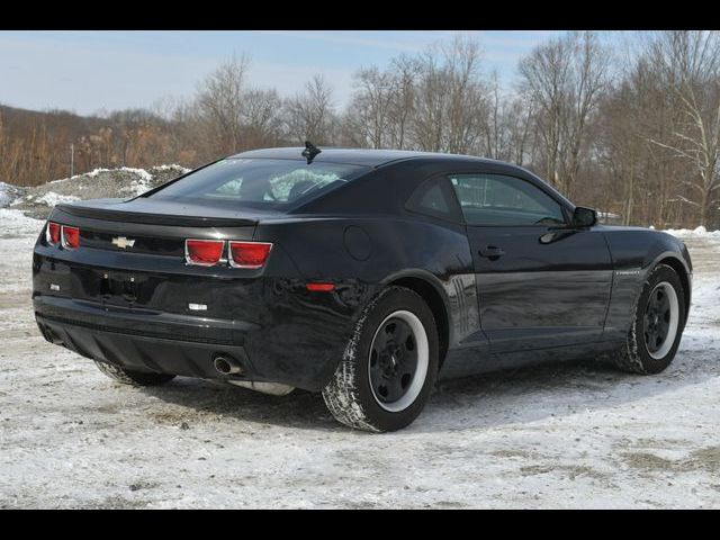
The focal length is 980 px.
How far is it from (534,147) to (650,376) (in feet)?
235

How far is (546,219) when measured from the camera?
6.12 metres

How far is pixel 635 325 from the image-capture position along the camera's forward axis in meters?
6.74

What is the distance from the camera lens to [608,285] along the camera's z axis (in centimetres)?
636

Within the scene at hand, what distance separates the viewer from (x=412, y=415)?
508cm

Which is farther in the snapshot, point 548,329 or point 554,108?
point 554,108

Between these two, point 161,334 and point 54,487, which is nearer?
point 54,487

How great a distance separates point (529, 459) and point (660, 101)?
188ft

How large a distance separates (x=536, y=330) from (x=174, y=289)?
2.31 m

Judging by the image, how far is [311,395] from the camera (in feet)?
18.8

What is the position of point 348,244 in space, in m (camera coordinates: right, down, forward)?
(-0.06, -0.12, 4.74)

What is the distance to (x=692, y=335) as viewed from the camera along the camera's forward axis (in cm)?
867

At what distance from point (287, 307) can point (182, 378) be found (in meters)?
1.90

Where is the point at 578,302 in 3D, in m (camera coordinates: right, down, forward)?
(1.36, 0.20, 6.11)

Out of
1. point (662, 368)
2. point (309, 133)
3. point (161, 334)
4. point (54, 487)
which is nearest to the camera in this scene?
point (54, 487)

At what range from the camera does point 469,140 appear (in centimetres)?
7188

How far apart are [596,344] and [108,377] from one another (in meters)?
3.13

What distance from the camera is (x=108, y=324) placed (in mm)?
4691

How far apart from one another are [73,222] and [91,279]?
0.38 meters

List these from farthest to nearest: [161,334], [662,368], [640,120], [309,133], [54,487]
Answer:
[309,133], [640,120], [662,368], [161,334], [54,487]

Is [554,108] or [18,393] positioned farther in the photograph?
[554,108]

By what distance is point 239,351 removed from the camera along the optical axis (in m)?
4.43

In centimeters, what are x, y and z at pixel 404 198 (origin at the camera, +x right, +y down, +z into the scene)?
(24, -38, 522)
